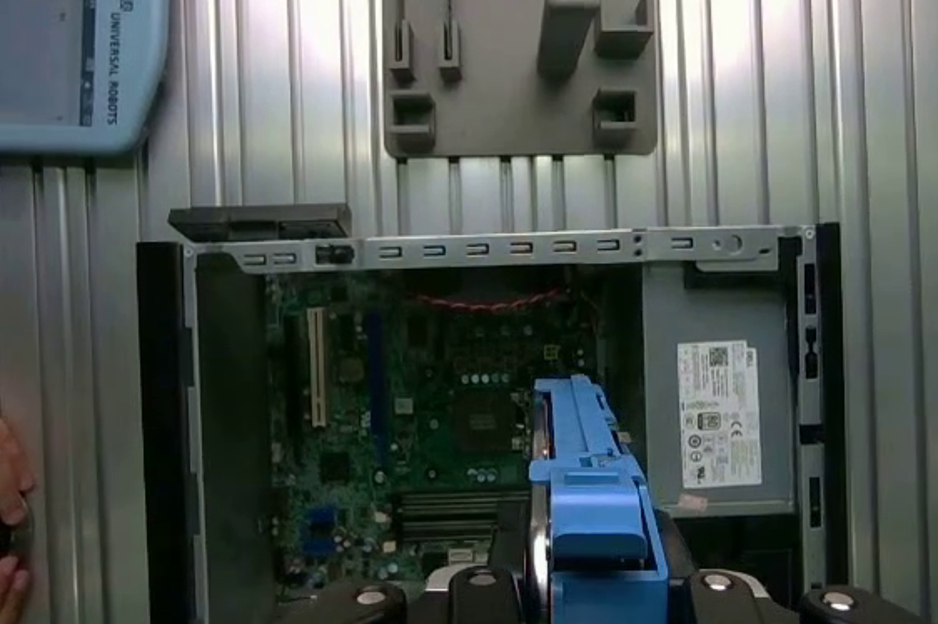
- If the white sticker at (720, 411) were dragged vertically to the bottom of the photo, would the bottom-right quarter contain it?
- yes
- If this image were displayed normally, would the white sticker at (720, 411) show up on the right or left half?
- right
